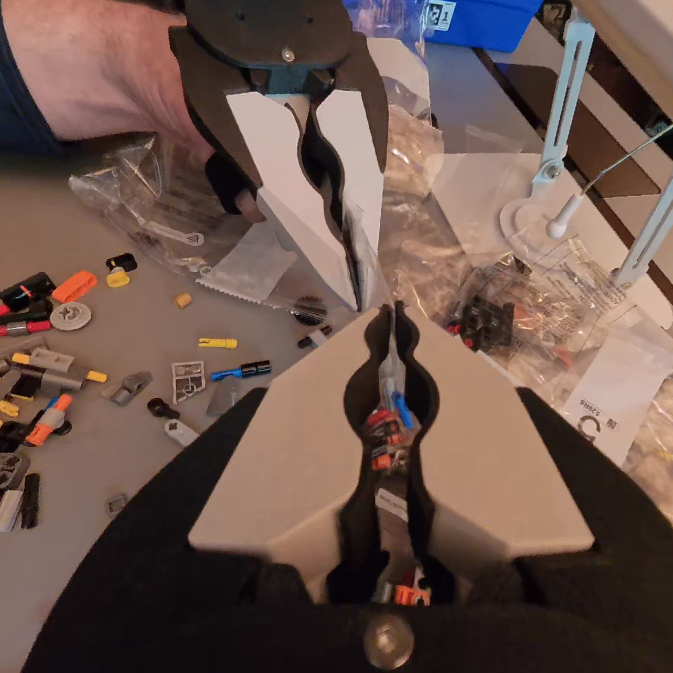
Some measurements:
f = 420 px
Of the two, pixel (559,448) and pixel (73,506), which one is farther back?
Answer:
pixel (73,506)
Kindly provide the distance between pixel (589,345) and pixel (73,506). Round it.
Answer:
28 centimetres
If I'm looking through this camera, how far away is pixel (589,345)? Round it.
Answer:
23 centimetres
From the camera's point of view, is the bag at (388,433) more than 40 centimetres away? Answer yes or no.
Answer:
no
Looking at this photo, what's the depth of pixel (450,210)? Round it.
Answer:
36 centimetres
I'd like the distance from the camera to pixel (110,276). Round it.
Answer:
27 centimetres
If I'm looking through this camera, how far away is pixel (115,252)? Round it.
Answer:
29 centimetres
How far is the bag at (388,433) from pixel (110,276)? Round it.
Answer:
19 centimetres
